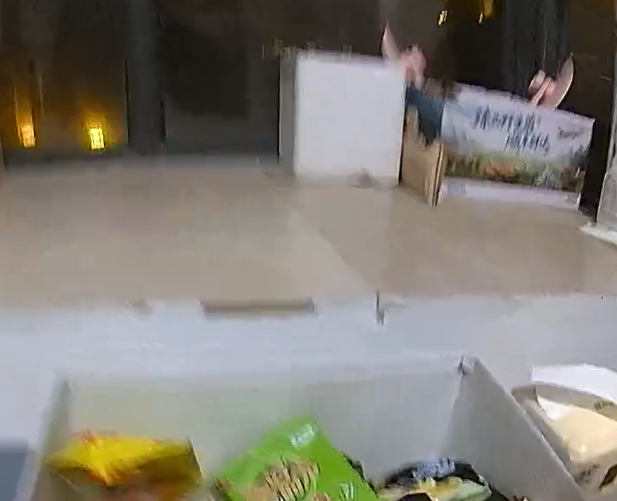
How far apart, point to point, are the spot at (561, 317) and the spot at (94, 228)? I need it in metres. Roughly 0.490 m in a straight line.
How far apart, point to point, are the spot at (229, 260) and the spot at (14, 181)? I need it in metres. Roughly 0.461 m in a straight line.
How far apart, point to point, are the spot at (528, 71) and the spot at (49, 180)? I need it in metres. Roughly 0.904 m in a straight line.
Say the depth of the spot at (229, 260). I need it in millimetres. Close to 478 mm.
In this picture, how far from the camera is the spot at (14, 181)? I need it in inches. It's roughly 28.6 in from the lens.
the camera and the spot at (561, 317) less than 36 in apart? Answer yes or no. yes
